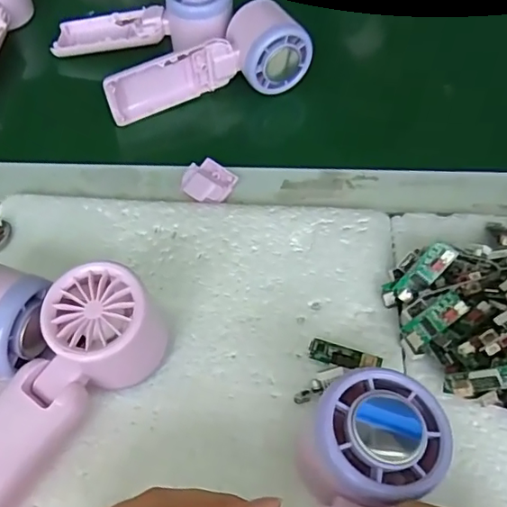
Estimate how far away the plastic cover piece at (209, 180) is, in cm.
37.7
